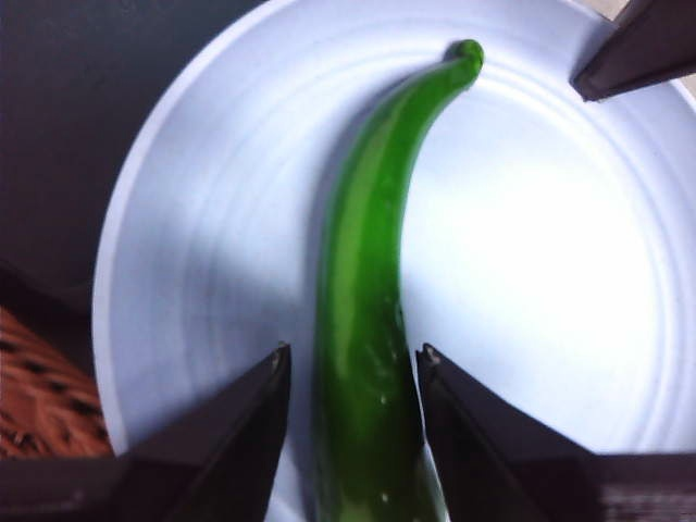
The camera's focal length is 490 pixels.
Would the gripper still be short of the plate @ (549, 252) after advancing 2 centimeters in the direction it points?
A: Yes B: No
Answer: A
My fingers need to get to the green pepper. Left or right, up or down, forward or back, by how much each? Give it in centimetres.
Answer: 0.4 centimeters to the right, 1.7 centimeters down and 2.3 centimeters back.
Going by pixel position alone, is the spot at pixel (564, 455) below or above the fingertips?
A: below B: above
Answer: A
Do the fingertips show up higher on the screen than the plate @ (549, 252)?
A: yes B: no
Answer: B
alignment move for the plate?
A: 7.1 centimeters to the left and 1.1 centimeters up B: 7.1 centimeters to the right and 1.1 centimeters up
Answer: B
